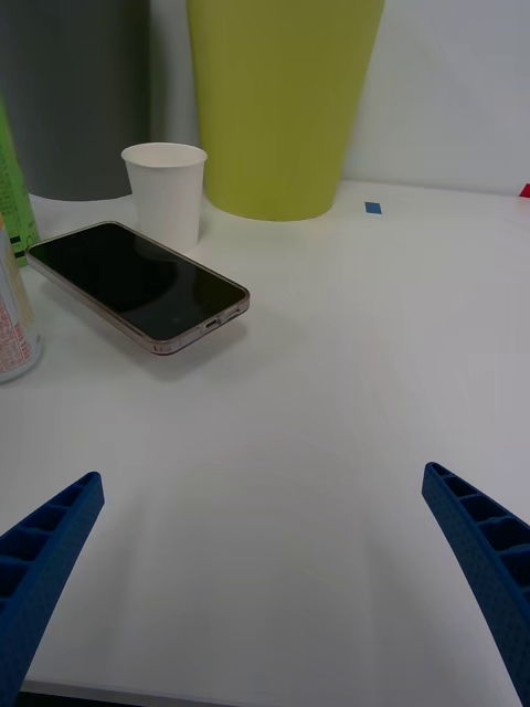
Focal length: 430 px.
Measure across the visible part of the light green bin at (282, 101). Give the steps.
True size: about 16.2 cm
Edges: (198, 111), (356, 111)
Apparent size = 356 - 198 = 158 px
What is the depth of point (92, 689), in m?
0.150
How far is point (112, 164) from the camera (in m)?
0.483
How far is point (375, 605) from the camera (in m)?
0.176
